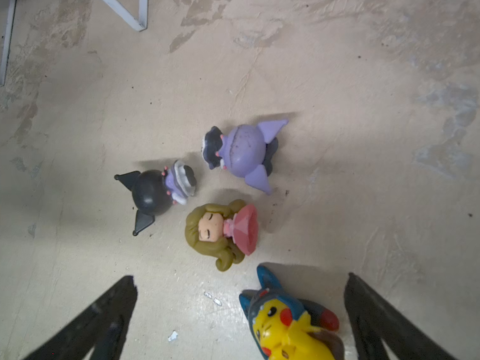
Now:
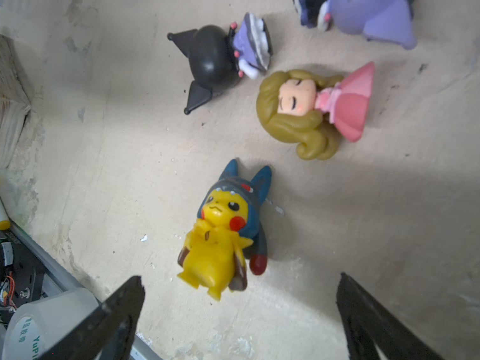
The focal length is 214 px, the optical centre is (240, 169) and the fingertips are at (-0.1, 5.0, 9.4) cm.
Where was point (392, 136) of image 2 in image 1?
[279, 238]
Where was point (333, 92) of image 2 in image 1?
[231, 224]
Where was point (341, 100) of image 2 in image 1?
[235, 232]
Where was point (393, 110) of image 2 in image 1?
[276, 220]
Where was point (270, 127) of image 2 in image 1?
[196, 249]
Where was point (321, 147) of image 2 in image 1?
[230, 260]
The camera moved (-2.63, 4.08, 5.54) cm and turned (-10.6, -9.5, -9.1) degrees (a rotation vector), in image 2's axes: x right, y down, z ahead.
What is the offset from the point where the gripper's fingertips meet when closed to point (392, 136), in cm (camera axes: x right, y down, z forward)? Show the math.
Match in image 1: (279, 238)
Lens distortion: small
Corrected for the turn = (279, 238) rotated by (10.6, 9.5, 9.1) degrees = (306, 206)
Parallax in x = 306 − 392 = -86 px
Pixels from centre = 306 − 240 = 66 px
Depth = (focal length × move right − pixels from centre × move ahead) / parallax = (214 × (-2.63) − 66 × 5.54) / (-86) = (-562.82 − 365.64) / (-86) = -928.46 / (-86) = 10.8 cm
Right of the camera ≈ 7.7 cm
Down from the camera ≈ -1.5 cm
Offset = (right, down, depth) − fingertips = (7.7, -1.5, 10.8) − (-0.1, 5.0, 9.4) = (7.8, -6.5, 1.4) cm
Between the fingers? no
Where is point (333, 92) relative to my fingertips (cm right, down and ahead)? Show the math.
Match in image 1: (231, 224)
Lens distortion: small, but non-square pixels can throw off triangulation
Depth ≈ 9.3 cm
Right of the camera ≈ 4.0 cm
Down from the camera ≈ -3.1 cm
Offset = (right, down, depth) − fingertips = (4.0, -3.1, 9.3) − (-0.1, 5.0, 9.4) = (4.1, -8.1, -0.1) cm
Between the fingers? no
